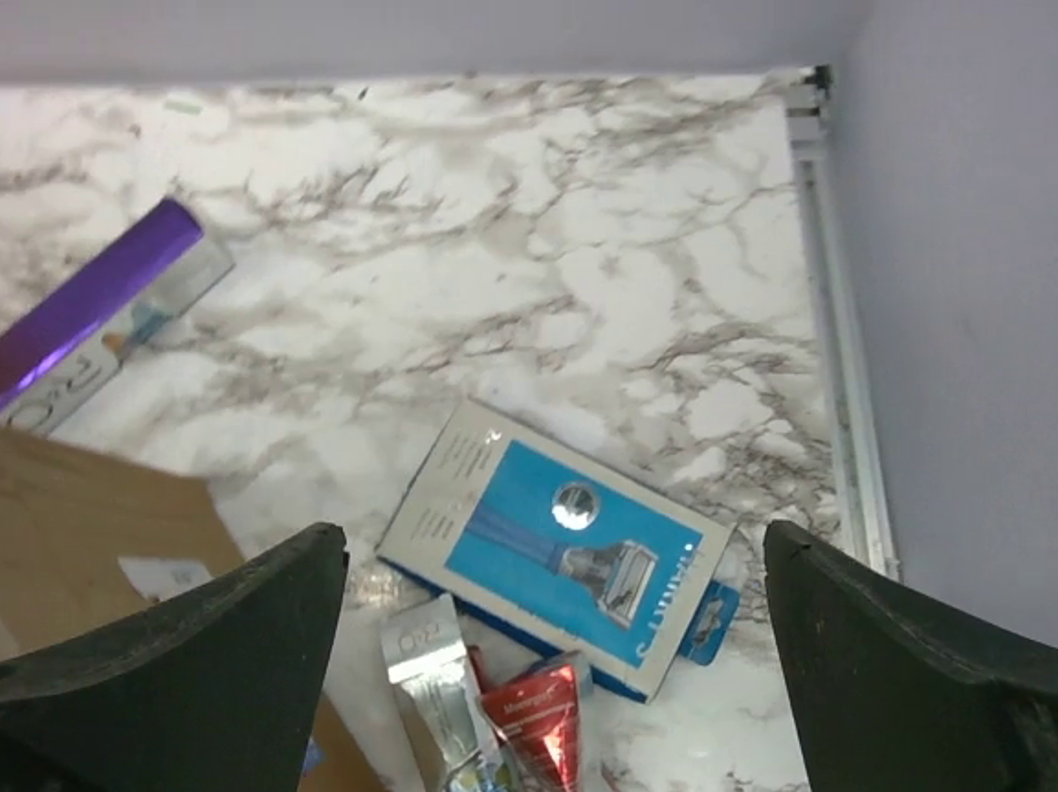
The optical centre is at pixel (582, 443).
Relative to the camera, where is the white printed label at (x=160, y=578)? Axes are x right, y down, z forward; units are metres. (-0.210, 0.067, 0.355)
